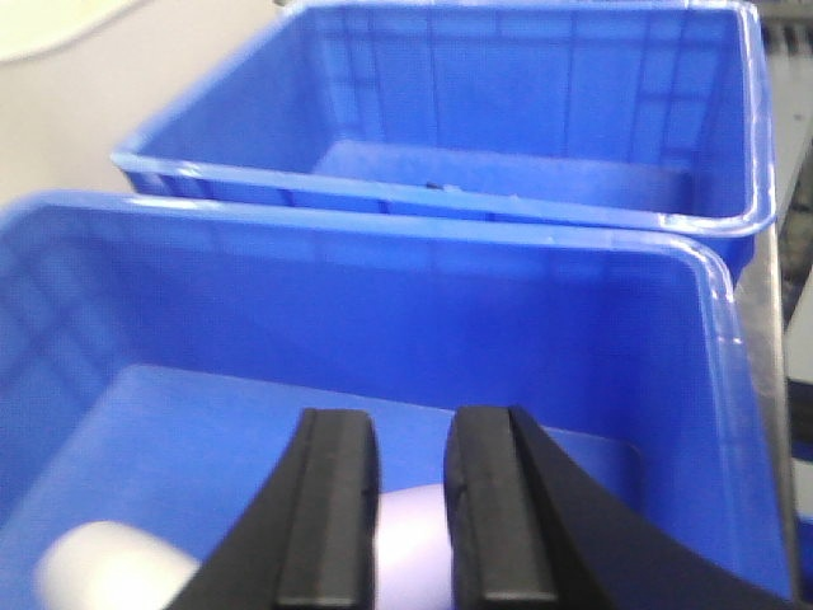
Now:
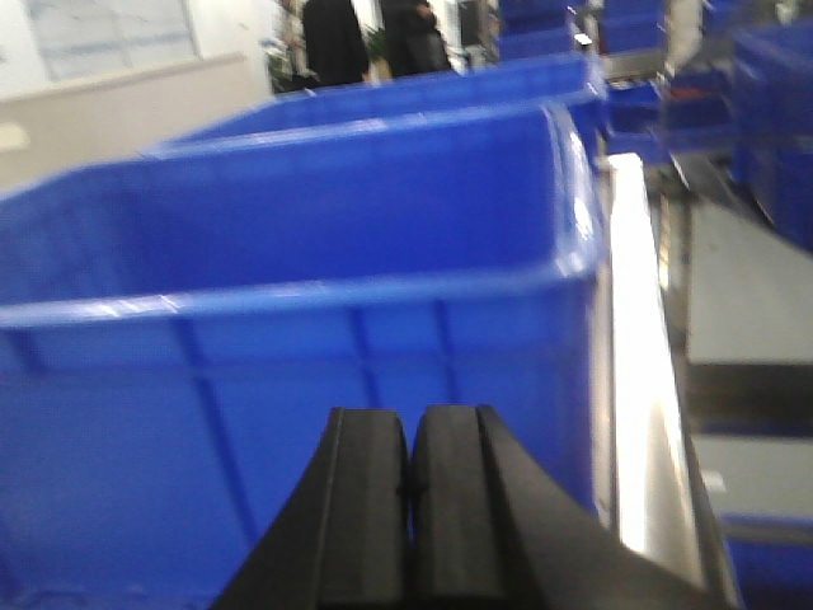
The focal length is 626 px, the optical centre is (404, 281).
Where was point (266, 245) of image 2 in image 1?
[279, 318]
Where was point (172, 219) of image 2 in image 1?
[160, 273]
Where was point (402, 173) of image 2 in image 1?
[463, 285]
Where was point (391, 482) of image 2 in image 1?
on the gripper
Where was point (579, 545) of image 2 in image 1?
on the gripper
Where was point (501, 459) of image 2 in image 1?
on the gripper
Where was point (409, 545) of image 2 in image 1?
on the gripper
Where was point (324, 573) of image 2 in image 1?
on the gripper
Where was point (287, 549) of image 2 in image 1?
on the gripper
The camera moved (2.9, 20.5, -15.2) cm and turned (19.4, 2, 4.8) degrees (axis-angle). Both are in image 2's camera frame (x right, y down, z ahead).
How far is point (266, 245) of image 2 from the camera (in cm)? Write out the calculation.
In image 1: (279, 318)
Lens distortion: small
Corrected for the turn = (279, 318) rotated by (-19.4, -2, -4.8) degrees = (257, 558)
Parallax in y = 558 - 245 = 313 px
Pixels from centre = 558 - 281 = 277 px
Depth = (focal length × move down - pixels from centre × move ahead) / parallax = (626 × 20.5 - 277 × (-15.2)) / 313 = (12833 - (-4210.4)) / 313 = 17043.4 / 313 = 54.5 cm
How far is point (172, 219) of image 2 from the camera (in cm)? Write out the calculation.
In image 1: (160, 273)
Lens distortion: small
Corrected for the turn = (160, 273) rotated by (-19.4, -2, -4.8) degrees = (128, 518)
Parallax in y = 518 - 219 = 299 px
Pixels from centre = 518 - 281 = 237 px
Depth = (focal length × move down - pixels from centre × move ahead) / parallax = (626 × 20.5 - 237 × (-15.2)) / 299 = (12833 - (-3602.4)) / 299 = 16435.4 / 299 = 55.0 cm
